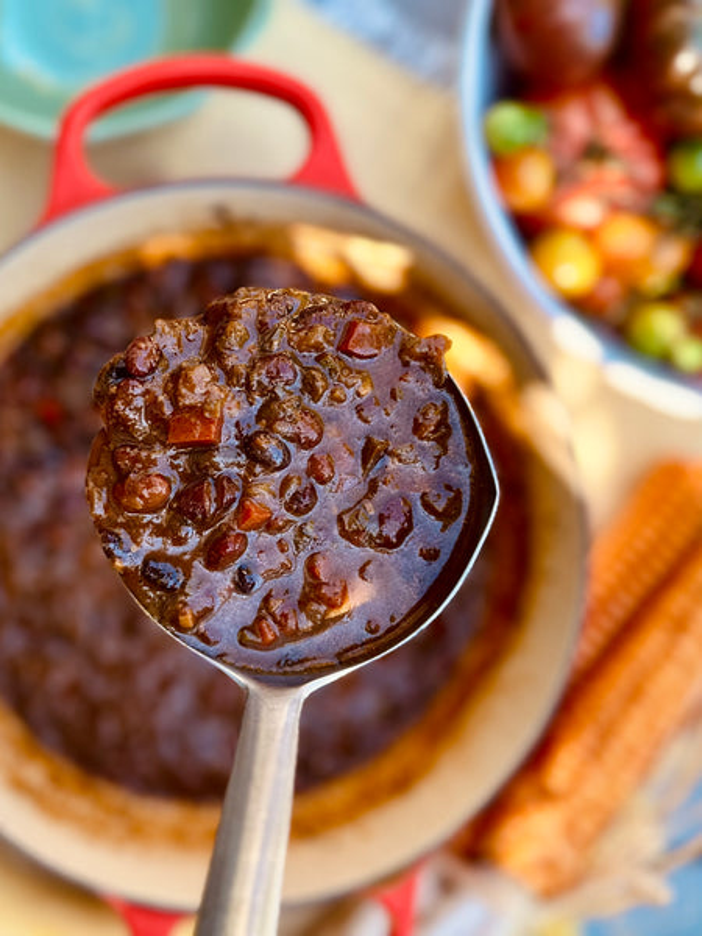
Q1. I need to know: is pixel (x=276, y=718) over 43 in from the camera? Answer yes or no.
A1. No.

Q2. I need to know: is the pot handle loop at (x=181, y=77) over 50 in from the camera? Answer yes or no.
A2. No.

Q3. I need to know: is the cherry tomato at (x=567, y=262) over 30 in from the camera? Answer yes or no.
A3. No.

